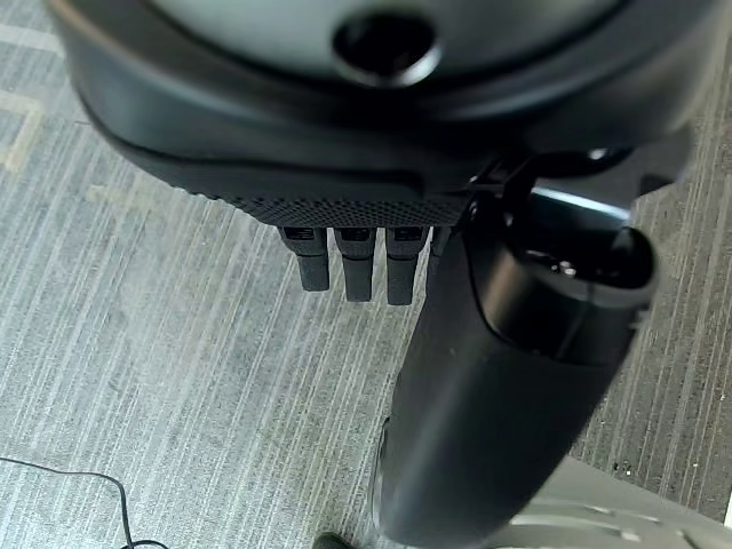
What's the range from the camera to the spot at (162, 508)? approx. 56.9 centimetres
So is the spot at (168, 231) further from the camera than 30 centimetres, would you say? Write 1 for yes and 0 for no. 1
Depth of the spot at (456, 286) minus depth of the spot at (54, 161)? approx. -60.8 centimetres
